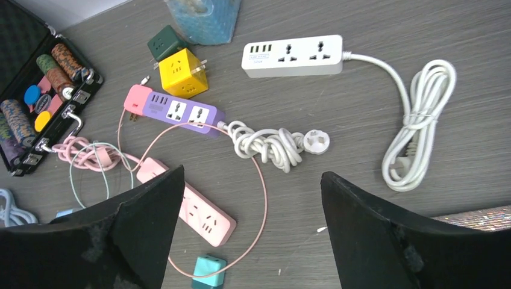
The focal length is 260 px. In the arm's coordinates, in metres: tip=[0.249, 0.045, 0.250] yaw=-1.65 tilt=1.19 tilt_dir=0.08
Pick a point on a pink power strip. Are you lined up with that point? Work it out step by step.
Pink power strip: at (208, 220)
Spot straight below the gripper: (318, 200)
Offset right in the picture ≈ -0.160 m
Offset up in the picture ≈ -0.027 m
Picture right, in the arm's axes = (cos(yaw), sin(yaw)) = (cos(-1.65), sin(-1.65)) = (-0.079, -0.997)
Picture up, in the arm's axes = (-sin(yaw), cos(yaw)) = (0.997, -0.079)
Move = offset right * picture right + offset up * picture up = -0.160 * (-0.079, -0.997) + (-0.027) * (0.997, -0.079) = (-0.014, 0.162) m
Goal = tip + move = (0.249, 0.045) + (-0.014, 0.162) = (0.235, 0.207) m
Distance to move = sqrt((-0.014)^2 + 0.162^2) = 0.163 m
Lined up (within 0.02 m)? 0.163 >= 0.02, so no
